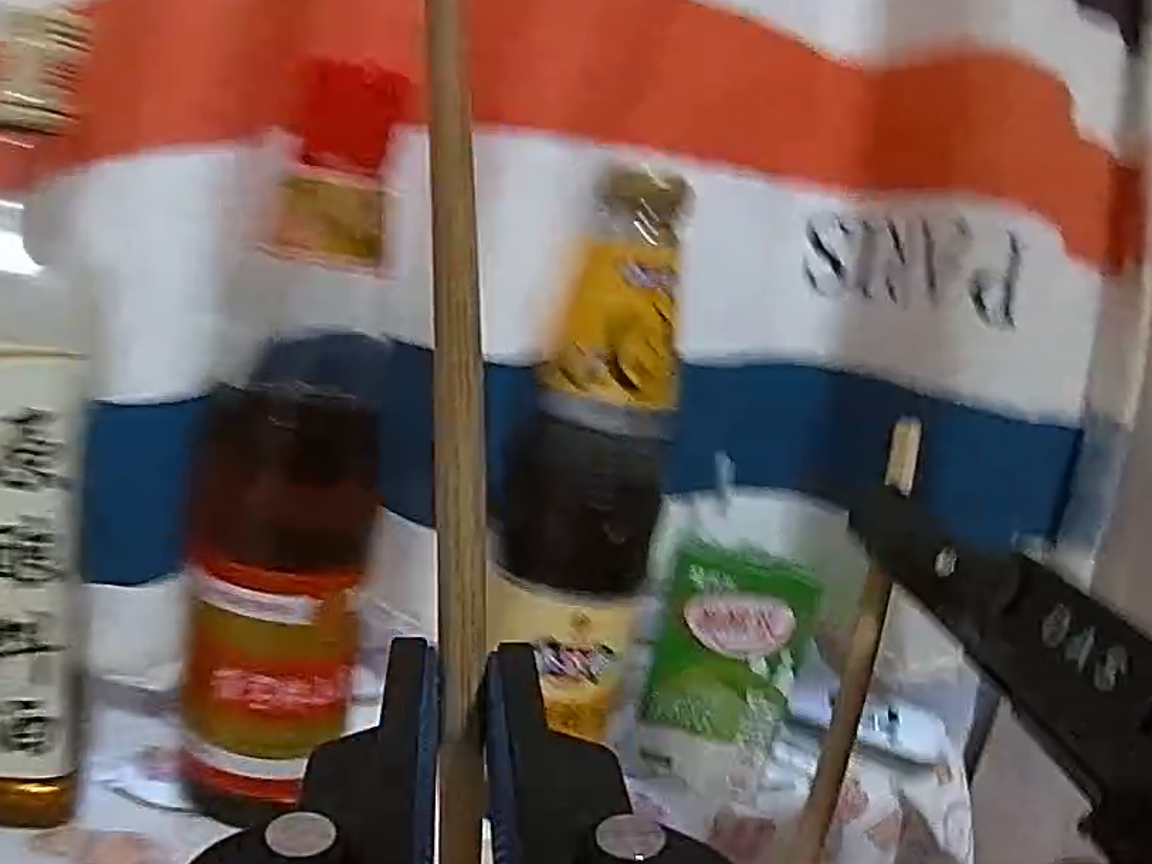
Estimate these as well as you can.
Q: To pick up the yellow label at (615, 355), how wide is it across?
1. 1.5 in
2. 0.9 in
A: 1.
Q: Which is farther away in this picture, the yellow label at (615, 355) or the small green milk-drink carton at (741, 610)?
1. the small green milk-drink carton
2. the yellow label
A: 1.
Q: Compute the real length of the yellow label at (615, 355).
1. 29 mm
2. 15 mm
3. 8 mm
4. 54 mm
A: 4.
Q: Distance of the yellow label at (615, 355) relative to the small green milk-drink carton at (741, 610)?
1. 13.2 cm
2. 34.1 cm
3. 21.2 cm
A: 1.
